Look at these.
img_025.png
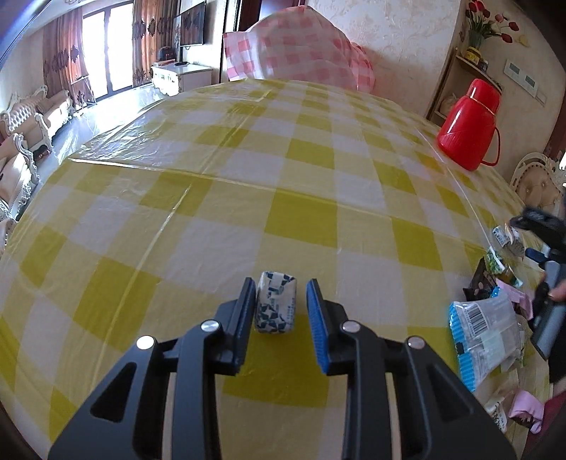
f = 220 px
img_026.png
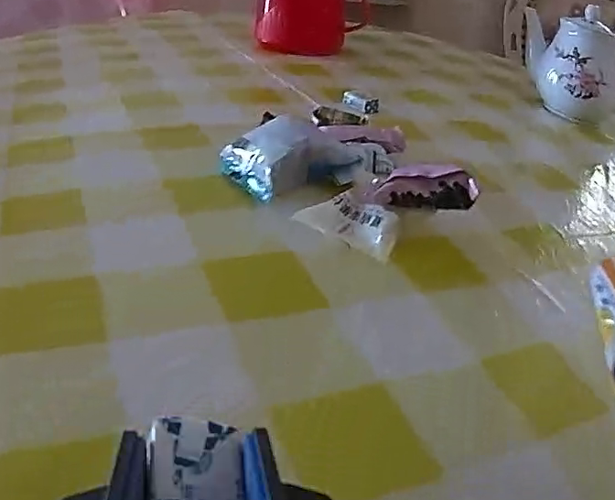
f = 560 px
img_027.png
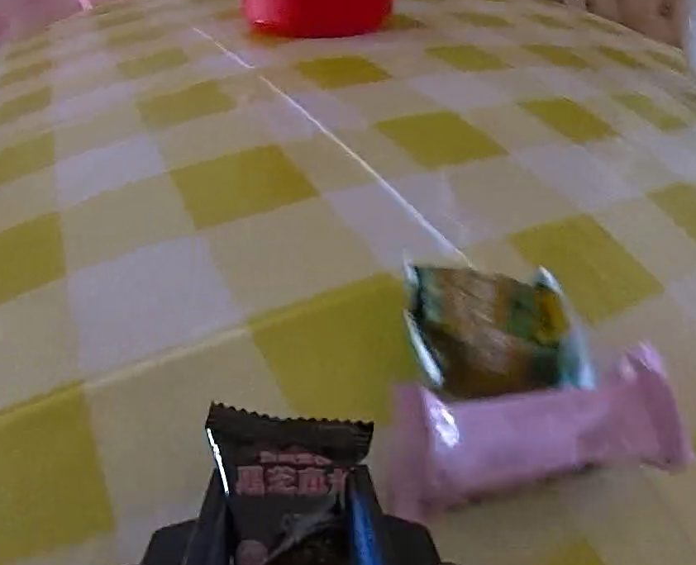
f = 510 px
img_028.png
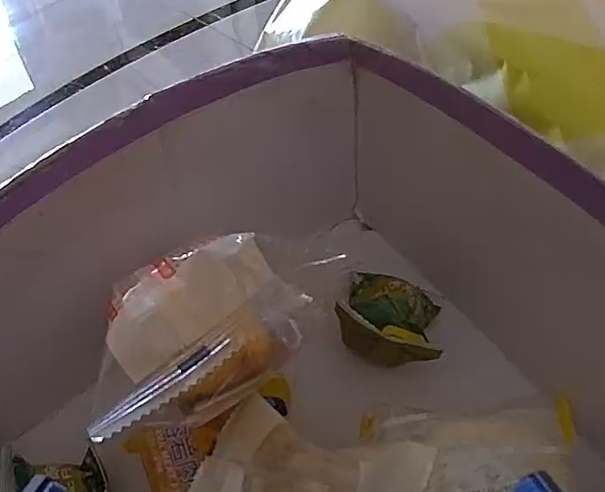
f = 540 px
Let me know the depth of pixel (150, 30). Around 173.3 centimetres
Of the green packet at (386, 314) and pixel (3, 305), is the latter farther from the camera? Nope
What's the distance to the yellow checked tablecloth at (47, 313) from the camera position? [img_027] Around 16.8 centimetres
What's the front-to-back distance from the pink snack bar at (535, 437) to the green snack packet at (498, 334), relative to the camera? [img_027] Around 2.4 centimetres
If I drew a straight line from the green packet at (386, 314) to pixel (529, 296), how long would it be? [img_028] Around 6.4 centimetres
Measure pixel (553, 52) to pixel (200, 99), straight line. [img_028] Around 14.1 centimetres
